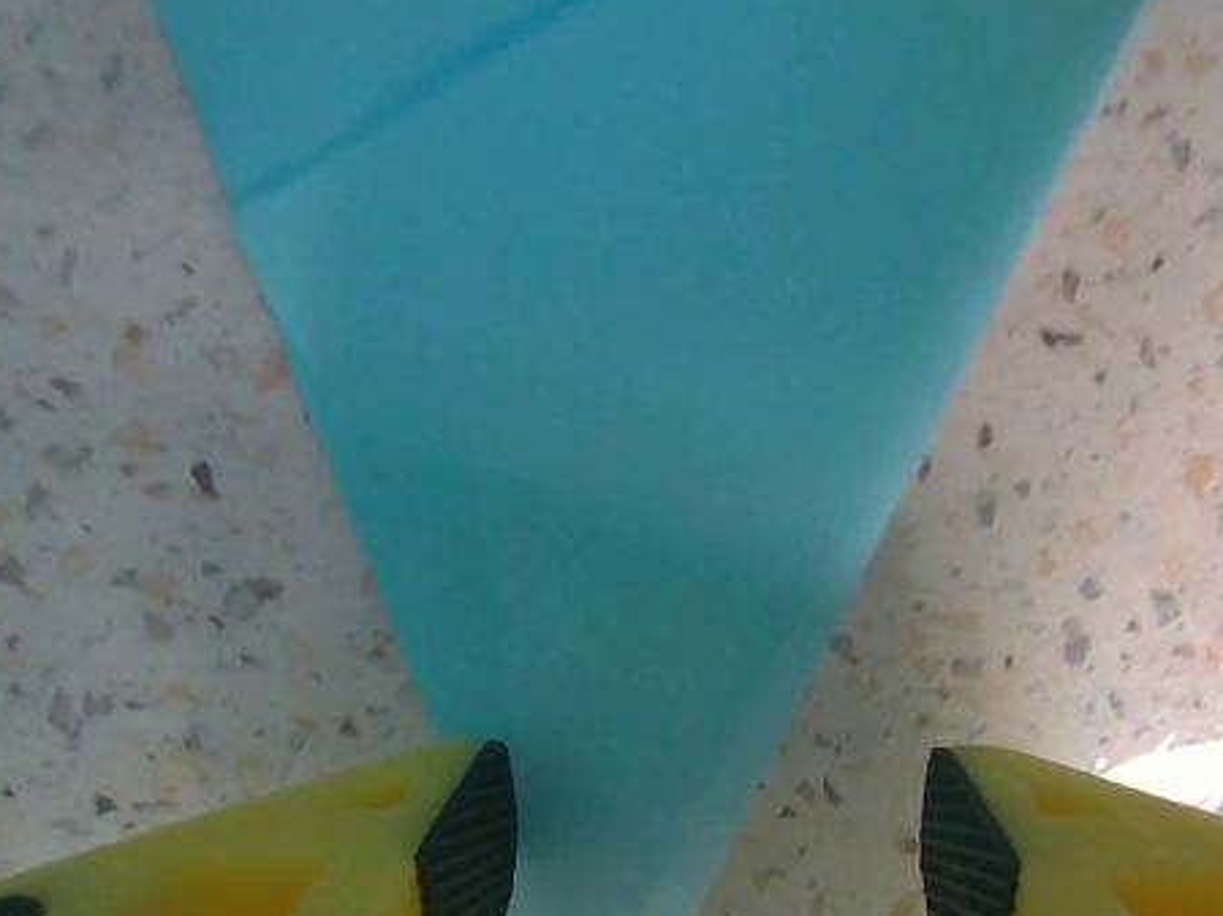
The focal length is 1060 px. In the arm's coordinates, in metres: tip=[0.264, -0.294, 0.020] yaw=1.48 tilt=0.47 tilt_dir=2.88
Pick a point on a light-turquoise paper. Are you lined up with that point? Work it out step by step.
Light-turquoise paper: at (640, 101)
Where the gripper would land: (710, 756)
Error right in the image: about -0.007 m
Error up in the image: about 0.064 m
Image right, in the arm's axes = (cos(yaw), sin(yaw)) = (cos(1.48), sin(1.48)) = (0.091, 0.996)
Image up, in the arm's axes = (-sin(yaw), cos(yaw)) = (-0.996, 0.091)
Move = error right * image right + error up * image up = -0.007 * (0.091, 0.996) + 0.064 * (-0.996, 0.091) = (-0.064, -0.001) m
Goal = tip + move = (0.264, -0.294) + (-0.064, -0.001) = (0.200, -0.295) m
Length of the move = sqrt((-0.064)^2 + (-0.001)^2) = 0.064 m
Lined up (within 0.02 m)? 0.064 >= 0.02, so no
